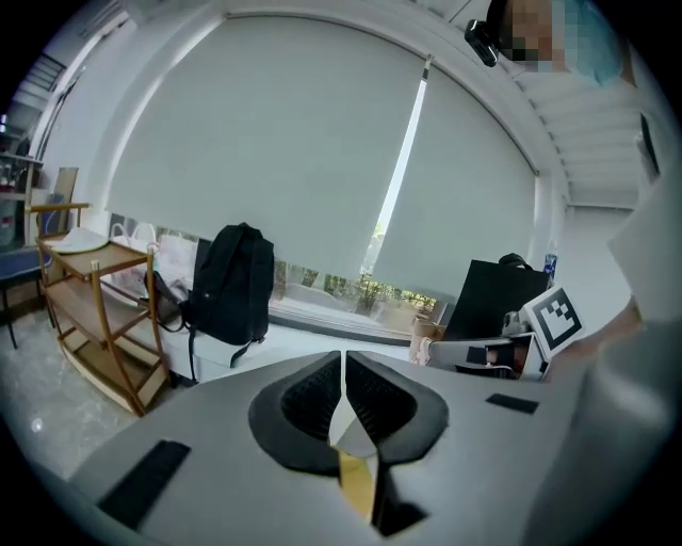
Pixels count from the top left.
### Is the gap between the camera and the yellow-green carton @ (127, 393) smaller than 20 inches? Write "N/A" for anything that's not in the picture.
N/A

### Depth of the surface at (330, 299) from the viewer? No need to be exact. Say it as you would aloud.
fifty-two inches

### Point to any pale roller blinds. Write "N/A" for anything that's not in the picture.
(321, 161)

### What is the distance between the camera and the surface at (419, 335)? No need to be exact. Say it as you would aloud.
thirty-four inches

